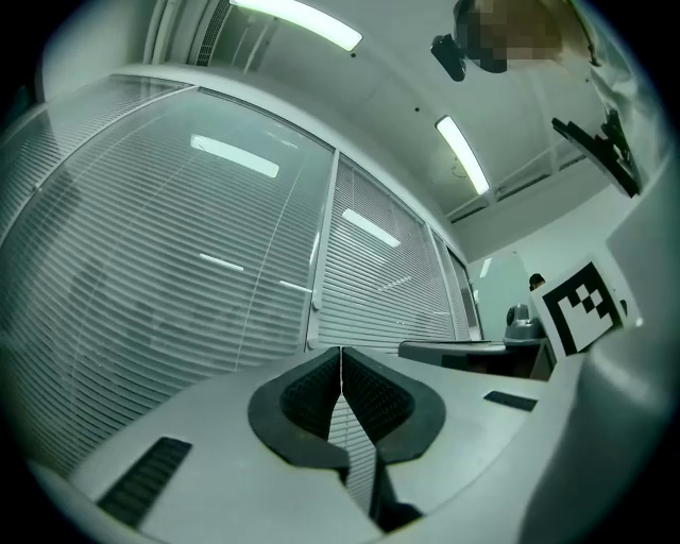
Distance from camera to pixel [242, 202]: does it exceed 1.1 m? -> no
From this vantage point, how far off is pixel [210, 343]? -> 0.29 m
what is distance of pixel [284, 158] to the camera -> 0.67 m
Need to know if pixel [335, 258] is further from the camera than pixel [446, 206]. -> no
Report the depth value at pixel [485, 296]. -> 1.86 m
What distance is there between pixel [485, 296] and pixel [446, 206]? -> 2.05 m
